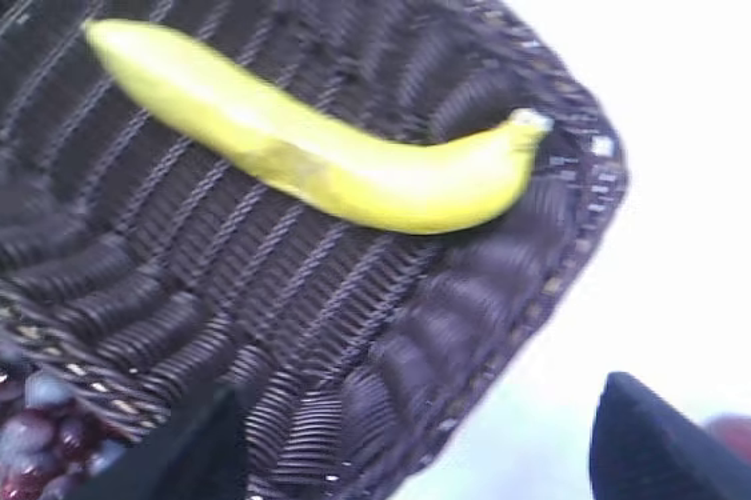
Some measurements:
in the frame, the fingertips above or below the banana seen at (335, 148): below
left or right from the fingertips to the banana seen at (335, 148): left
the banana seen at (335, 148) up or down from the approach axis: up
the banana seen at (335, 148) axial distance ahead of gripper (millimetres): 155
